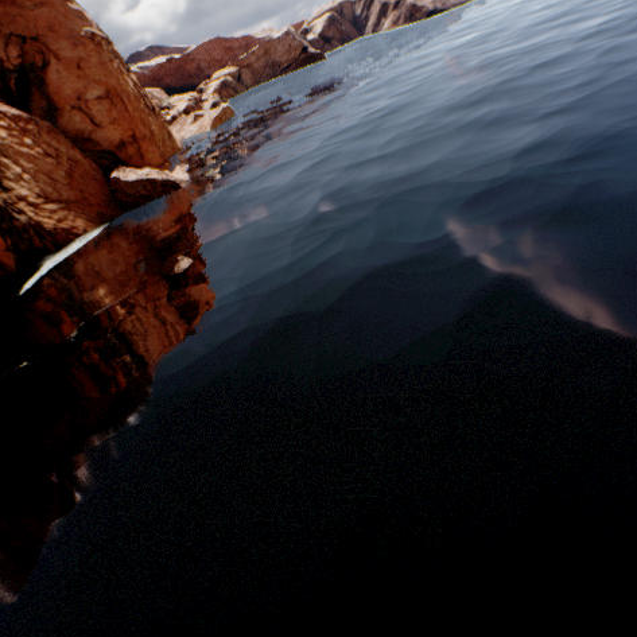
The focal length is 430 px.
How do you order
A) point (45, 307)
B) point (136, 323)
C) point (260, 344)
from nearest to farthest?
1. point (260, 344)
2. point (136, 323)
3. point (45, 307)

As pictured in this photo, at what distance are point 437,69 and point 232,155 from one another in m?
22.0

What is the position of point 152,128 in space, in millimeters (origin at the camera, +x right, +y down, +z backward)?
(-17186, -19326, -45060)

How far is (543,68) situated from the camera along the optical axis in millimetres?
32184

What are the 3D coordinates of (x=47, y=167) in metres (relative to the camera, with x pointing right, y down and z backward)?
(-20.29, -11.15, -31.95)

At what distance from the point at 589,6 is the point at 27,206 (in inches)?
2225

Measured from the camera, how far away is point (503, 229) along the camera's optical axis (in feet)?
48.9

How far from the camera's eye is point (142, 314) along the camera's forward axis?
17359 mm

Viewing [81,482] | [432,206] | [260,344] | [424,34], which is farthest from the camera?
[424,34]

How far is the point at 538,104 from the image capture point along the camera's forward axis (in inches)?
1003

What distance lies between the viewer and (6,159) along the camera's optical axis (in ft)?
96.7

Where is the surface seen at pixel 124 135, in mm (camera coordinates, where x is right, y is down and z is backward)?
(-18524, -17197, -41328)

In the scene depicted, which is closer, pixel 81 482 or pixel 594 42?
pixel 81 482

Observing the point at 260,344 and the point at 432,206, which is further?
the point at 432,206

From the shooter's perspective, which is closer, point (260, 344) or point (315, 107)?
point (260, 344)

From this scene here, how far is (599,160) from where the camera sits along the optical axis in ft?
56.5

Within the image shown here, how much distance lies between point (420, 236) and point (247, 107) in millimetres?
65053

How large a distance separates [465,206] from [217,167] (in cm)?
2681

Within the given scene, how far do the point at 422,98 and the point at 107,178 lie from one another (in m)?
26.3

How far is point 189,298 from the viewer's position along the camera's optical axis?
17.4m

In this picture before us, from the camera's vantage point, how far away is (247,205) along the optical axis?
85.0ft

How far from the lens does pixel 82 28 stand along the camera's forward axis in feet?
134

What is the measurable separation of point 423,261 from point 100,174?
31.5m
